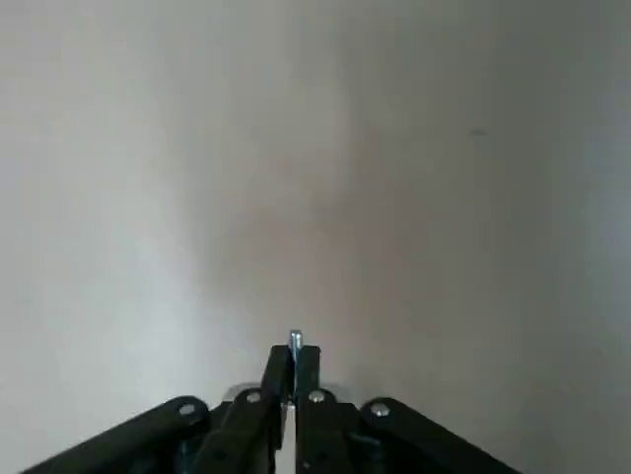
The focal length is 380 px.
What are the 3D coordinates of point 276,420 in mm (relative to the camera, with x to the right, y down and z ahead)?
(-13, 55, 118)

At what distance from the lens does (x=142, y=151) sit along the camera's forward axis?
8.96 inches

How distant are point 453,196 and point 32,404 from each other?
1.010 feet

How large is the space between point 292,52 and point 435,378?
228 mm

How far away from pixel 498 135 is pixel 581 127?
0.053 metres

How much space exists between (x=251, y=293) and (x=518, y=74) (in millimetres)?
211

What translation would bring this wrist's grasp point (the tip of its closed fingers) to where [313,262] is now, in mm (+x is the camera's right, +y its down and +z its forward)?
(6, -38, 88)

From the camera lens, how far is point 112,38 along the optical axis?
0.709 ft

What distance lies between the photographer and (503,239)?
9.68 inches

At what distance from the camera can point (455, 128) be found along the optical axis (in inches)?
9.16

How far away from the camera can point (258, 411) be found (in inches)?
4.06

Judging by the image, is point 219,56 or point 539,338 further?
point 539,338

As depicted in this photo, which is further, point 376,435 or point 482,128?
point 482,128

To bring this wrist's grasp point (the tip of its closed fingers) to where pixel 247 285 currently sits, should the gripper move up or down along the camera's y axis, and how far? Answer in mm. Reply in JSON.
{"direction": "up", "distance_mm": 23}

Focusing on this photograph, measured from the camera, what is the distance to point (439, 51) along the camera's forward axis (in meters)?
0.224

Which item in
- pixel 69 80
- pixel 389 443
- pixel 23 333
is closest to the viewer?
pixel 389 443

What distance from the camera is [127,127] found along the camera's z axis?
0.225 m

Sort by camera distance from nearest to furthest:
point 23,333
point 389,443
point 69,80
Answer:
point 389,443, point 69,80, point 23,333

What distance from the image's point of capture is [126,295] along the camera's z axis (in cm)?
24.3

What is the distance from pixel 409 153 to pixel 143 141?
0.526 feet

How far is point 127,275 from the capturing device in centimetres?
24.0

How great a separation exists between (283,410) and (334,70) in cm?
18.5

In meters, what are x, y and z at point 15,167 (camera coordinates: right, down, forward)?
(-0.180, -0.045, 0.226)

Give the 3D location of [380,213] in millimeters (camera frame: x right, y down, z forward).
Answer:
(39, -18, 240)

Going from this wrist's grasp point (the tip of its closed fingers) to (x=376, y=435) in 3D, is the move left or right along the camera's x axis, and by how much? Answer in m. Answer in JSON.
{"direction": "right", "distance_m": 0.024}

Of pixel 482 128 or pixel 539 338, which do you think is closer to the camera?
pixel 482 128

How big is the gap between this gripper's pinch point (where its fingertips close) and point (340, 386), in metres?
0.116
